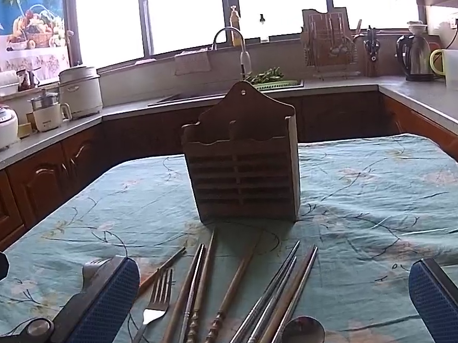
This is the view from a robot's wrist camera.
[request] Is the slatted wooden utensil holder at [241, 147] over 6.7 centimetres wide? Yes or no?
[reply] Yes
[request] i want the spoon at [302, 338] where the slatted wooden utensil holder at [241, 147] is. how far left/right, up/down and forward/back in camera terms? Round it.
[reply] 6 centimetres left, 15 centimetres up and 16 centimetres forward
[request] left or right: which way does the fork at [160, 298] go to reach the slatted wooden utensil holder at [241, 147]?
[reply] Right
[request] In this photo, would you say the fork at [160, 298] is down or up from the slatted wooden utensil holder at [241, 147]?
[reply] Down
